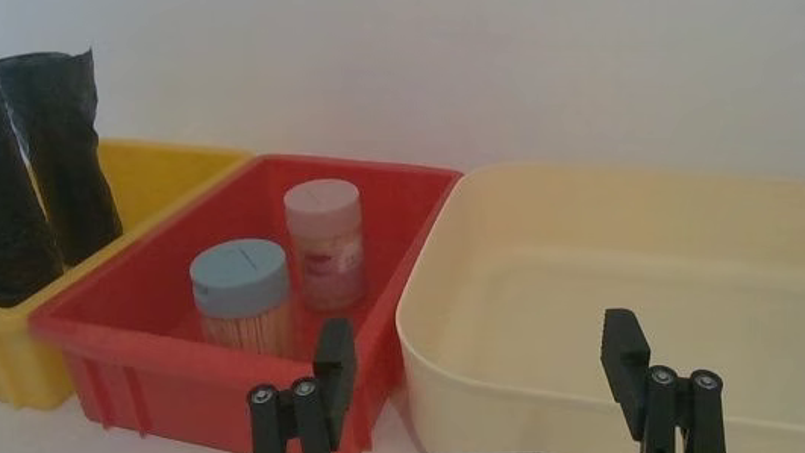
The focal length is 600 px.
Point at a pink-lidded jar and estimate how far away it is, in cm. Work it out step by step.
Location: (323, 211)
Edges: (319, 181), (338, 308)
Size in pixels = sqrt((338 - 319)^2 + (308 - 181)^2) = 128 px
Real size ≈ 9.1 cm
Distance from the camera = focal length * real size / size in pixels = 600 * 9.1 / 128 = 42.7 cm
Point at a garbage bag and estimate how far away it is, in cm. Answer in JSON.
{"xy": [47, 87], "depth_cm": 39.7}
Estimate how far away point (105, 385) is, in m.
0.306
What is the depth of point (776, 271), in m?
0.453
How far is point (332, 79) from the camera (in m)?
0.541
